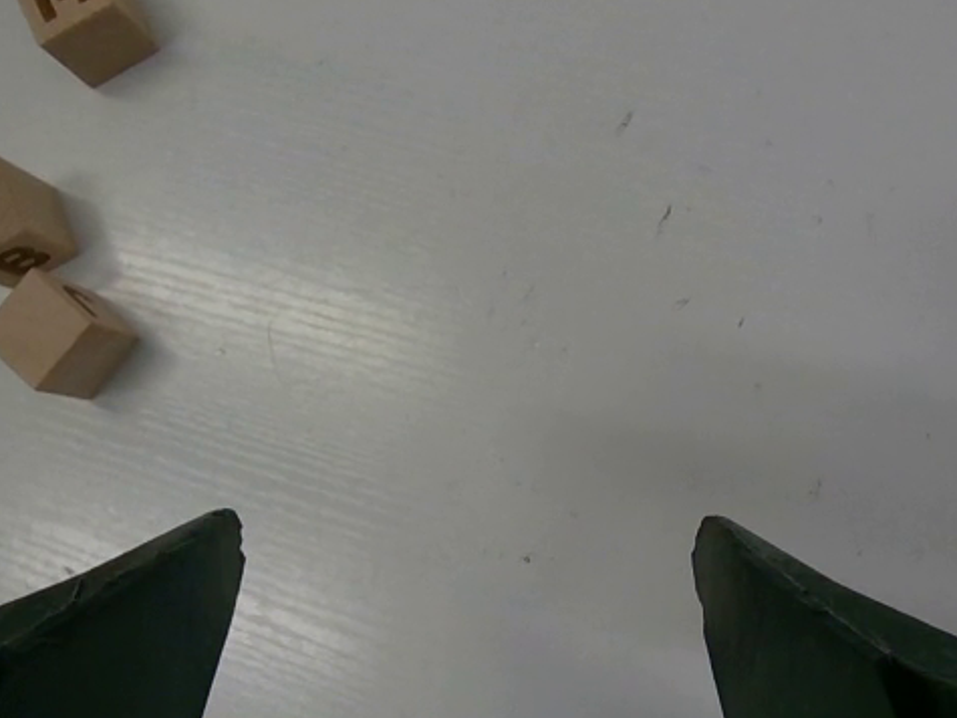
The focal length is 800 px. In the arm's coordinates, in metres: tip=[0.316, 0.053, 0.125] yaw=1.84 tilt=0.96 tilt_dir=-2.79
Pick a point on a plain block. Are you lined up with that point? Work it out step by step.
Plain block: pixel (1, 224)
Where the gripper would land if lowered straight down: (522, 517)
Error right in the image ≈ -0.169 m
Error up in the image ≈ 0.095 m
Image right, in the arm's axes = (cos(yaw), sin(yaw)) = (cos(1.84), sin(1.84)) = (-0.266, 0.964)
Image up, in the arm's axes = (-sin(yaw), cos(yaw)) = (-0.964, -0.266)
Move = error right · image right + error up · image up = -0.169 · (-0.266, 0.964) + 0.095 · (-0.964, -0.266) = (-0.047, -0.188) m
Goal = tip + move = (0.316, 0.053) + (-0.047, -0.188) = (0.269, -0.135) m
Distance to move = √((-0.047)² + (-0.188)²) = 0.194 m
Lined up (within 0.02 m)? 0.194 ≥ 0.02, so no
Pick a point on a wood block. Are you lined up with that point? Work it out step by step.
Wood block: pixel (55, 331)
Where the gripper would land if lowered straight down: (522, 517)
Error right in the image ≈ -0.148 m
Error up in the image ≈ 0.059 m
Image right, in the arm's axes = (cos(yaw), sin(yaw)) = (cos(1.84), sin(1.84)) = (-0.266, 0.964)
Image up, in the arm's axes = (-sin(yaw), cos(yaw)) = (-0.964, -0.266)
Move = error right · image right + error up · image up = -0.148 · (-0.266, 0.964) + 0.059 · (-0.964, -0.266) = (-0.018, -0.158) m
Goal = tip + move = (0.316, 0.053) + (-0.018, -0.158) = (0.298, -0.105) m
Distance to move = √((-0.018)² + (-0.158)²) = 0.159 m
Lined up (within 0.02 m)? 0.159 ≥ 0.02, so no
